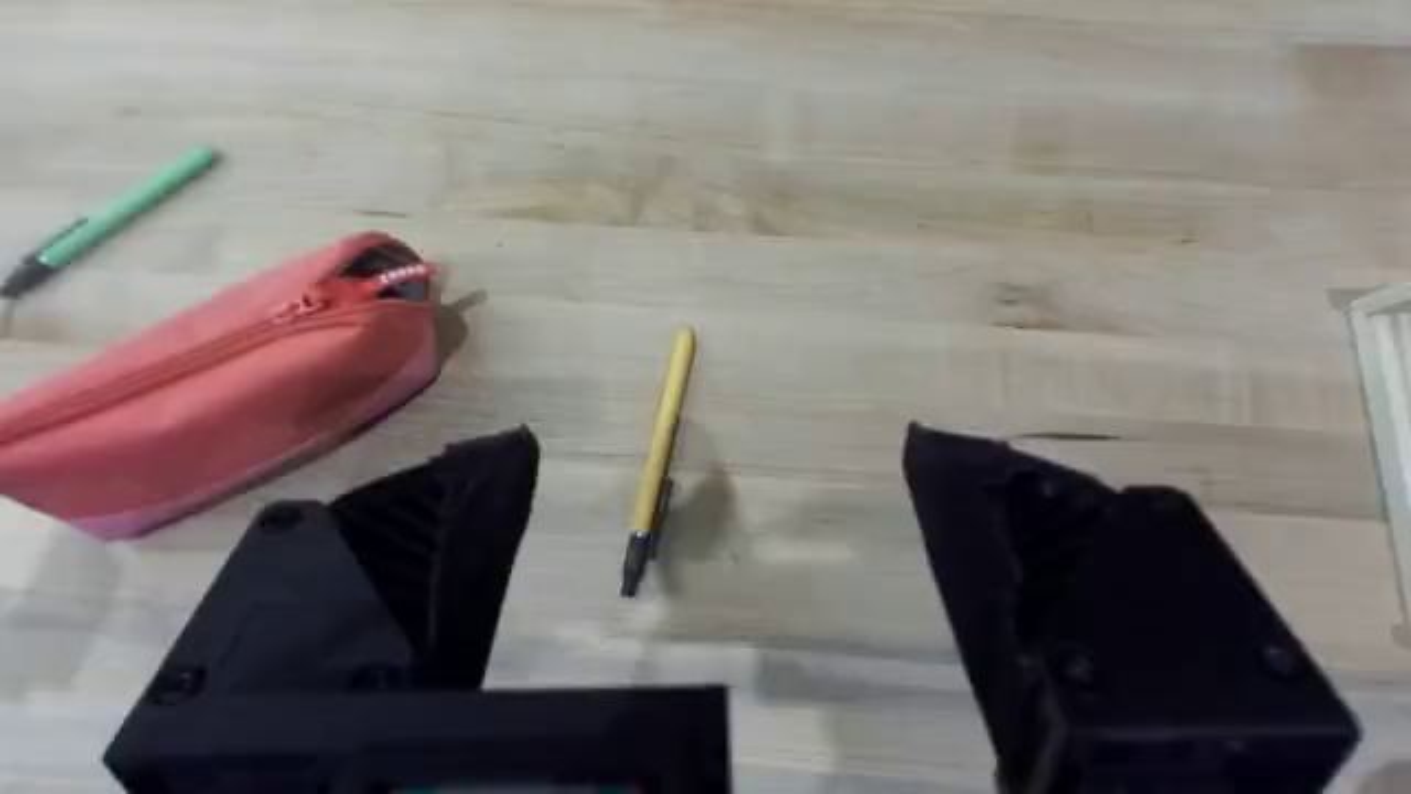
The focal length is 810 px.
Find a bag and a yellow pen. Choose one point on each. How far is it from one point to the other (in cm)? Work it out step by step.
Bag: at (221, 387), depth ≈ 37.7 cm
Yellow pen: at (658, 451), depth ≈ 43.1 cm
Gap in the image plane ≈ 20.3 cm
Depth gap = 43.1 - 37.7 = 5.4 cm
Distance = √(gap in the image plane² + depth gap²) = √(20.3² + 5.4²) = 21.0 cm
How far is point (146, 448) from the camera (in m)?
0.379
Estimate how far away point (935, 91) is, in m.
0.471
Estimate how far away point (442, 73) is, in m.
0.486
